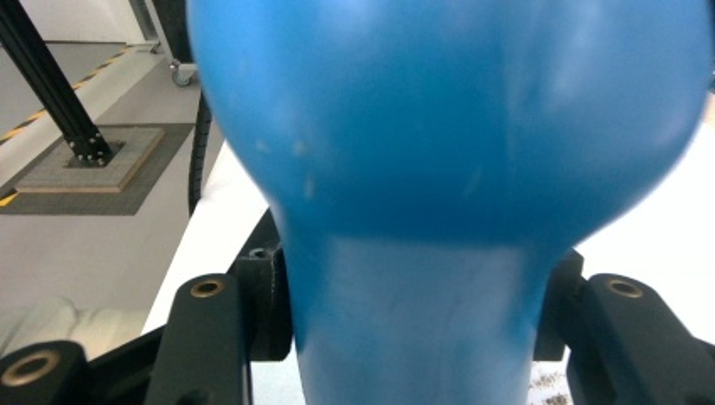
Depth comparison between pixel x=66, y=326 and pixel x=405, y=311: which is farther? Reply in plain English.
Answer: In this photo, of pixel x=66, y=326 and pixel x=405, y=311, the more distant one is pixel x=66, y=326.
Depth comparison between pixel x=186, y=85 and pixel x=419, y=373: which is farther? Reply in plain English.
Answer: In this photo, of pixel x=186, y=85 and pixel x=419, y=373, the more distant one is pixel x=186, y=85.
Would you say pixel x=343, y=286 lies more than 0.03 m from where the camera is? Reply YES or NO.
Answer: YES.
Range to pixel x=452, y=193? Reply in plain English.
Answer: The depth of pixel x=452, y=193 is 0.046 m.
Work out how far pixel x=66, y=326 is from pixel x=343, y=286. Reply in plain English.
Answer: From pixel x=66, y=326 to pixel x=343, y=286 it is 0.423 m.
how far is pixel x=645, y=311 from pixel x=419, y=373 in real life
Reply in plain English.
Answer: The distance of pixel x=419, y=373 from pixel x=645, y=311 is about 0.042 m.
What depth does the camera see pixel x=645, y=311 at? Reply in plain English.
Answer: Relative to the camera, pixel x=645, y=311 sits at a depth of 0.065 m.
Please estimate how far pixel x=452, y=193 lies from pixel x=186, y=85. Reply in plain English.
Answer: distance from pixel x=452, y=193 to pixel x=186, y=85 is roughly 2.392 m
